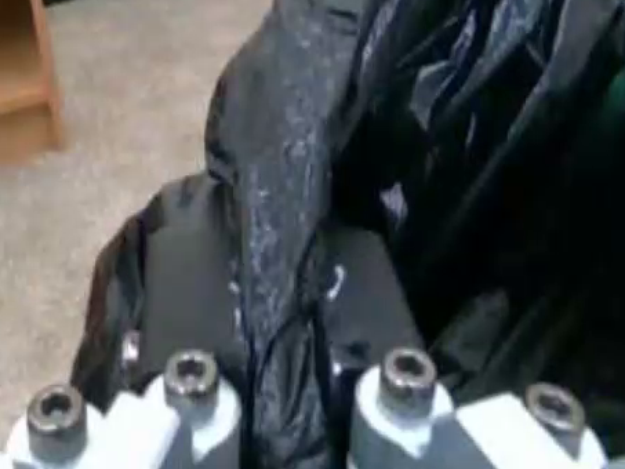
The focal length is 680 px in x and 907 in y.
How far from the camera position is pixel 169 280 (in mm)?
107

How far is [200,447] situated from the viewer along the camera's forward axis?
8.7 centimetres

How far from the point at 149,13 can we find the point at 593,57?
42.01 inches

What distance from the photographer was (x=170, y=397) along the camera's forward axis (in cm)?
8.9

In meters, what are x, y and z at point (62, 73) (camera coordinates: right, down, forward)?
(-0.391, -0.189, 1.006)

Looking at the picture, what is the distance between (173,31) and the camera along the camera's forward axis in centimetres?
110.1

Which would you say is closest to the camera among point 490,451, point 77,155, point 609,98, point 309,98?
point 490,451

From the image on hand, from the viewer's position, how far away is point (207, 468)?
88 millimetres

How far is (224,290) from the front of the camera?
4.16 inches

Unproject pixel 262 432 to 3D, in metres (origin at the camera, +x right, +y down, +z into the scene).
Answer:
(-0.007, 0.021, 0.096)

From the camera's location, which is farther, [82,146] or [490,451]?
[82,146]

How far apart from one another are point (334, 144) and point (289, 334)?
1.20 inches

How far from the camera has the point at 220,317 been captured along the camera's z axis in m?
0.101

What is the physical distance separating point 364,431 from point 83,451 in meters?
0.037

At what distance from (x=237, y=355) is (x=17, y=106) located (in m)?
0.834

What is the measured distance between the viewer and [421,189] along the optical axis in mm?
166

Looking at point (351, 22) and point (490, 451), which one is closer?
point (490, 451)

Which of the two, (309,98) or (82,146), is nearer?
(309,98)

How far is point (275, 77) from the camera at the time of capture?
124mm

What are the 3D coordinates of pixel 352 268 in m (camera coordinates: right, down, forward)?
(0.006, 0.004, 0.114)

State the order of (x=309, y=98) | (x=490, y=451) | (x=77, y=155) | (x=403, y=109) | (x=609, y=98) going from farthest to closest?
(x=77, y=155), (x=609, y=98), (x=403, y=109), (x=309, y=98), (x=490, y=451)

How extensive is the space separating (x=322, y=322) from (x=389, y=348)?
0.034 ft

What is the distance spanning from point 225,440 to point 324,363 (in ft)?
0.060
